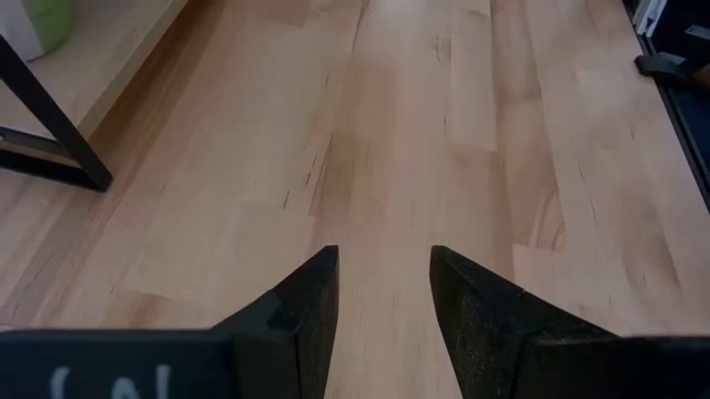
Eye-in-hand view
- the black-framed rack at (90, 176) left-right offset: 15.5 cm to the left
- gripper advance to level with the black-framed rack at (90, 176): 8.9 cm
